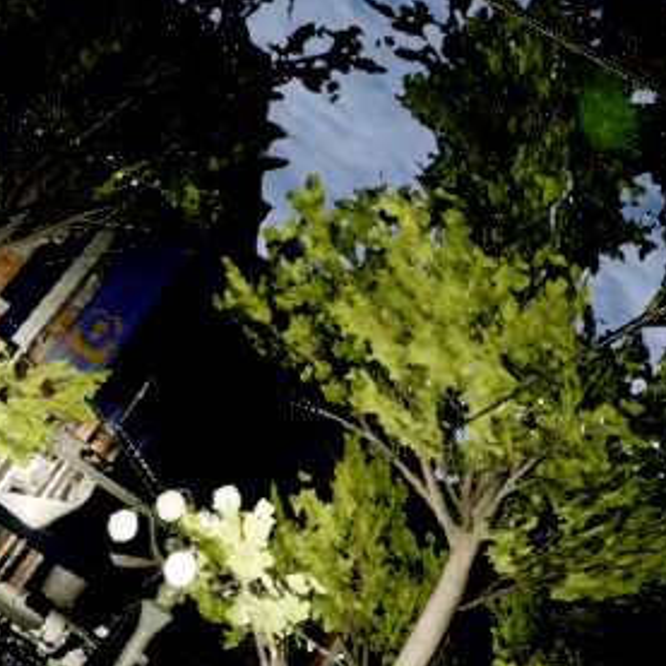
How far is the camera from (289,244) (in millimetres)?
6806

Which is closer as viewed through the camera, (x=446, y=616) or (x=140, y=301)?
(x=446, y=616)

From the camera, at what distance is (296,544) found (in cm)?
674

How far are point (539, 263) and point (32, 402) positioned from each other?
18.9 ft

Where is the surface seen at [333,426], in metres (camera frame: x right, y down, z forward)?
(0.01, 3.13, 27.75)

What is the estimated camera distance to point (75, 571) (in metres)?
12.0

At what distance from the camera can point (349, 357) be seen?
7.21 meters

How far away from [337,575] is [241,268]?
41.0ft

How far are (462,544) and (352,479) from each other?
1256mm

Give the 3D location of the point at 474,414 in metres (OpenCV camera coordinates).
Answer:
(1.12, 0.60, 6.20)

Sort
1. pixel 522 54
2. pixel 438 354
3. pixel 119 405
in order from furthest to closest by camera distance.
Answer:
pixel 119 405
pixel 438 354
pixel 522 54

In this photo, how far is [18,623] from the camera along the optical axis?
40.1ft

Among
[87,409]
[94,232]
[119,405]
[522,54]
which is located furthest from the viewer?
[119,405]

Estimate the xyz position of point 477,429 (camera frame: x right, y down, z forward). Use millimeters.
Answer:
(1144, 718, 6243)

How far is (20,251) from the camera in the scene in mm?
10987

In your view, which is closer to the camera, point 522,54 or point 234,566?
point 522,54

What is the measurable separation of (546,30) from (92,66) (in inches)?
216

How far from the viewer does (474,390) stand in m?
6.10

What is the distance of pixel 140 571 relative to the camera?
49.4ft

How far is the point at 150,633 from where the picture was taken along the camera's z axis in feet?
21.2

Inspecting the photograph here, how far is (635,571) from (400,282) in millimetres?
3139

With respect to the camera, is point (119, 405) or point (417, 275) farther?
point (119, 405)

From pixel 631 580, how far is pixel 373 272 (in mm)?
3417
